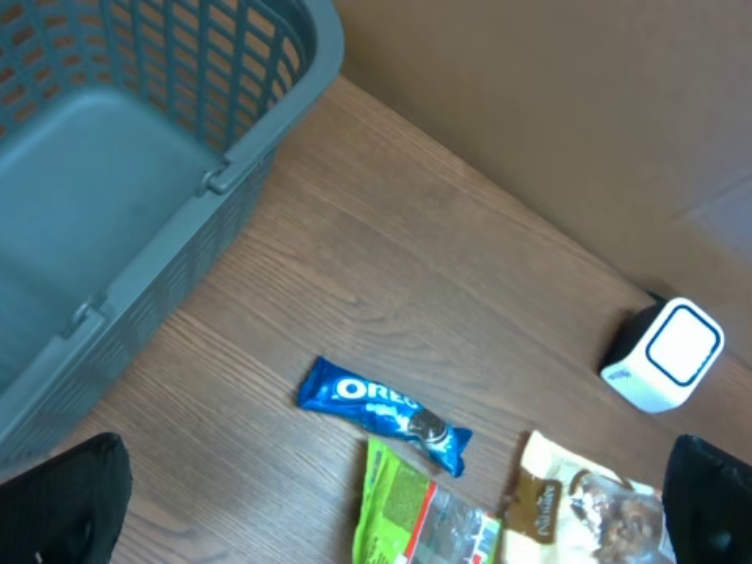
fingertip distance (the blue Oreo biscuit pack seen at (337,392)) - 17.1 inches.
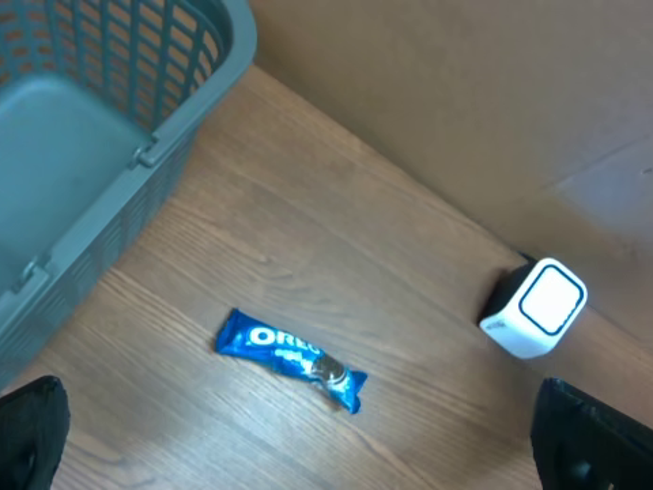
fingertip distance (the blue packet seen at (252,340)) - 16.9 inches.
